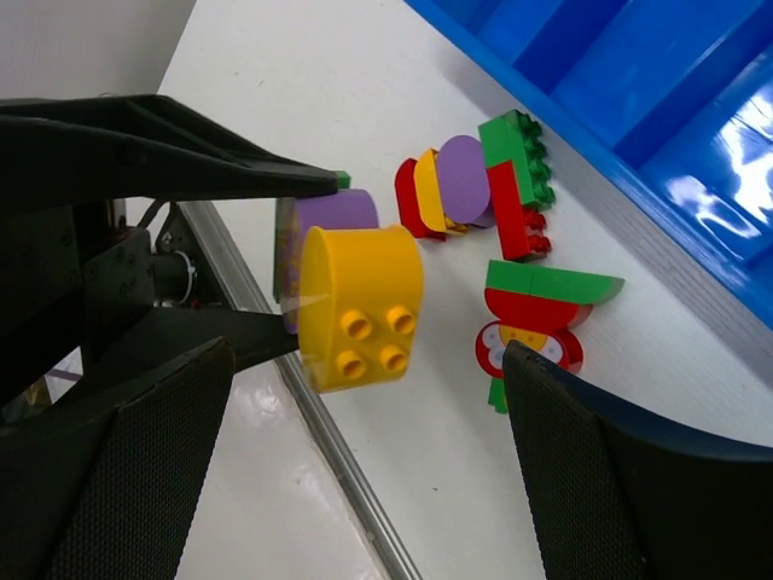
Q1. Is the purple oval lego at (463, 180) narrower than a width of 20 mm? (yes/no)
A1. no

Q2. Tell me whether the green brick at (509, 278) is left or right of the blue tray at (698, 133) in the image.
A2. left

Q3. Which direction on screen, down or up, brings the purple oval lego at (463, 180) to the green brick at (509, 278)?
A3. down

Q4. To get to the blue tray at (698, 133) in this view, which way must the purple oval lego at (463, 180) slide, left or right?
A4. right

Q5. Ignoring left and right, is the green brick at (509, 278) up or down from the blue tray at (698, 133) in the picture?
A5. down

